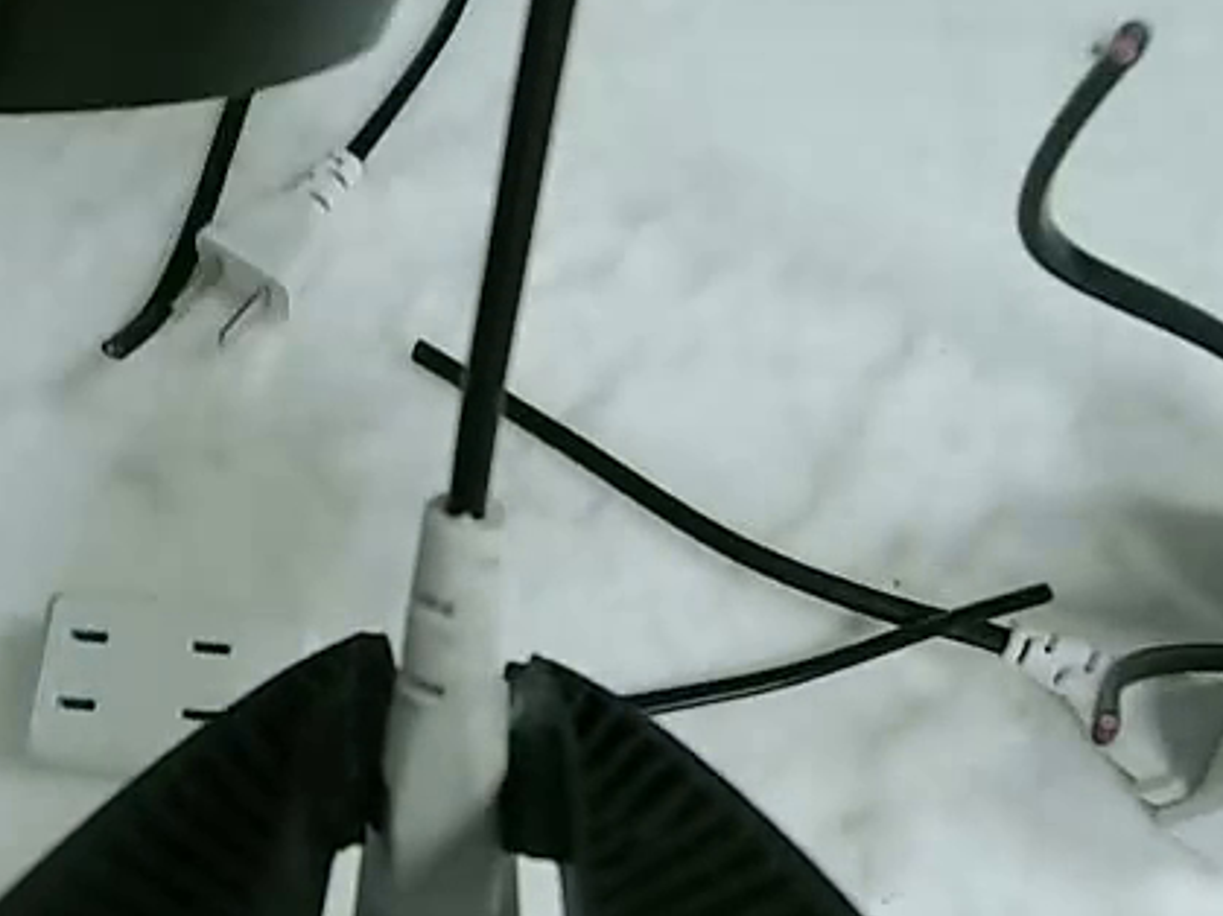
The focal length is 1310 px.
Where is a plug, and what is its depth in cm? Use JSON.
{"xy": [261, 255], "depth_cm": 27.6}
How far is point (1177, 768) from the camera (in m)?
0.234
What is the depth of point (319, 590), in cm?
25.8
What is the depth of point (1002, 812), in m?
0.245
